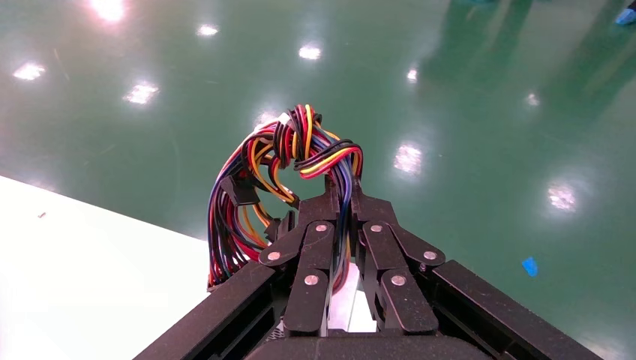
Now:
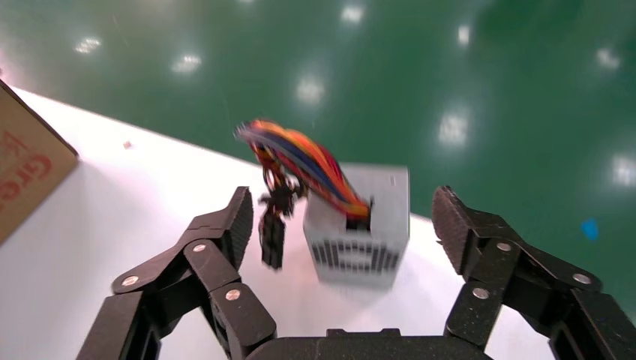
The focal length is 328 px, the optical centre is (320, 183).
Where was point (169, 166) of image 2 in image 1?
[95, 236]
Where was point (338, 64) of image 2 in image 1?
[294, 102]
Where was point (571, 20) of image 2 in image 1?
[506, 67]
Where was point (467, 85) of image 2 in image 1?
[417, 125]
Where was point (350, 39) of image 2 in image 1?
[306, 78]
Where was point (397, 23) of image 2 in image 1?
[351, 64]
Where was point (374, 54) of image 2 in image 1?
[329, 93]
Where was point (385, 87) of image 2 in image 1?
[340, 126]
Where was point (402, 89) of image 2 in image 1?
[356, 128]
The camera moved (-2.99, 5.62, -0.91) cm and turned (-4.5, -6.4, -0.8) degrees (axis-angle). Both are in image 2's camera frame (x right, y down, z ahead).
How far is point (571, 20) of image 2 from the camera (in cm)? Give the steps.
Same point in image 1: (506, 67)
Lens distortion: small
Corrected for the turn = (506, 67) rotated by (4.5, 6.4, 0.8) degrees = (567, 30)
Shift in y = 30 - 20 = 10 px
Pixels from centre = 30 - 183 = -153 px
Depth = (focal length * move down - pixels from centre * move ahead) / shift = (328 * 5.62 - (-153) * (-0.91)) / 10 = (1843.36 - 139.23) / 10 = 1704.13 / 10 = 170.4 cm
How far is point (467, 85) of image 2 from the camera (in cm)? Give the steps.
Same point in image 1: (417, 125)
Lens distortion: small
Corrected for the turn = (417, 125) rotated by (4.5, 6.4, 0.8) degrees = (462, 97)
Shift in y = 97 - 85 = 12 px
Pixels from centre = 97 - 183 = -86 px
Depth = (focal length * move down - pixels from centre * move ahead) / shift = (328 * 5.62 - (-86) * (-0.91)) / 12 = (1843.36 - 78.26) / 12 = 1765.1 / 12 = 147.1 cm
